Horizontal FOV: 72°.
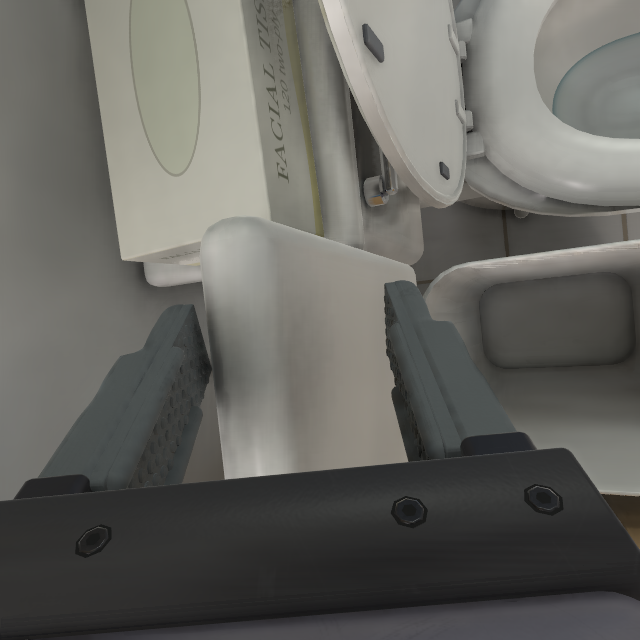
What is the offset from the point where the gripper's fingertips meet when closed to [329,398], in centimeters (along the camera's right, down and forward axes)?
(1.3, 2.8, 1.8)

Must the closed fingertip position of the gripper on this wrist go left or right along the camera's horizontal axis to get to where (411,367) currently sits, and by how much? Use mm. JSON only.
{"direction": "right", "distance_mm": 31}

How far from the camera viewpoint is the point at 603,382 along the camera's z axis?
710mm

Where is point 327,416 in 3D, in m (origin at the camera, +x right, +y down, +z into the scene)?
(0.003, 0.037, 0.168)

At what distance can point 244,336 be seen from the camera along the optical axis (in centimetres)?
13.5

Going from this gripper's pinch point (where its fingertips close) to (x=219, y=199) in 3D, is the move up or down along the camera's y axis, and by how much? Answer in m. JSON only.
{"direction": "up", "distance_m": 0.072}

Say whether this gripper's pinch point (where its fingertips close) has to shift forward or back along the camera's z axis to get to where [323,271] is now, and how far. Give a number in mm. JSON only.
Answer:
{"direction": "forward", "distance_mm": 25}

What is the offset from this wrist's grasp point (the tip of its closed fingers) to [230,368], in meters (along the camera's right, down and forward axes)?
(-0.019, 0.012, -0.017)

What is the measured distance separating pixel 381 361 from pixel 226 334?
0.452 feet

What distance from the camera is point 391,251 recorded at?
0.467 metres

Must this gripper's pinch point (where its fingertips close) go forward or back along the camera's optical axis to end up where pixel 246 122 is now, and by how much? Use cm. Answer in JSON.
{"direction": "forward", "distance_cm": 8.6}

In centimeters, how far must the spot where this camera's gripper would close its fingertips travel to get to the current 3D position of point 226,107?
15.7

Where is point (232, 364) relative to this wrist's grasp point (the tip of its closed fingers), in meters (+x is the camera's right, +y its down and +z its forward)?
(-0.018, 0.011, -0.017)

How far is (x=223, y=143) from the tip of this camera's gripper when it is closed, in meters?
0.145

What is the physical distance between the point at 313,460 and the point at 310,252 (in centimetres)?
7.6

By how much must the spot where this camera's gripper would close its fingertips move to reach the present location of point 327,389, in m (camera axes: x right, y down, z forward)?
(0.012, 0.024, 0.017)

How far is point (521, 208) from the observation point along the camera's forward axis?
575 mm

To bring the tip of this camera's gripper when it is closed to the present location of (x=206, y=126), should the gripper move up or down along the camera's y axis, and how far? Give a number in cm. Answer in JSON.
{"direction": "up", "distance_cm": 11.4}

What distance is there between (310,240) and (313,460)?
0.272ft

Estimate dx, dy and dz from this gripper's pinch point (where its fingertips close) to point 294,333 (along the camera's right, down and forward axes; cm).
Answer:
(0.1, 0.2, -0.6)
